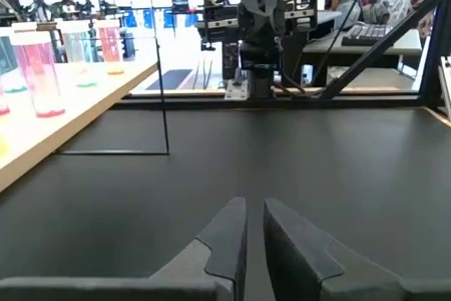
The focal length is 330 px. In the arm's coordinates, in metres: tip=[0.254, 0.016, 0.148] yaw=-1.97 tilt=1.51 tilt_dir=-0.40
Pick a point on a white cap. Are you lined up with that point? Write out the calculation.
White cap: pixel (32, 37)
Where the gripper would land if lowered vertically: below the picture
Offset right in the picture ≈ -0.147 m
Offset up in the picture ≈ 0.161 m
Picture right, in the arm's axes = (cos(yaw), sin(yaw)) = (cos(-1.97), sin(-1.97)) = (-0.389, -0.921)
Picture up, in the arm's axes = (-sin(yaw), cos(yaw)) = (0.921, -0.389)
Move = offset right · picture right + offset up · picture up = -0.147 · (-0.389, -0.921) + 0.161 · (0.921, -0.389) = (0.205, 0.073) m
Goal = tip + move = (0.254, 0.016) + (0.205, 0.073) = (0.459, 0.089) m
Length of the move = √(0.205² + 0.073²) = 0.218 m
Lined up (within 0.02 m)? 0.218 ≥ 0.02, so no
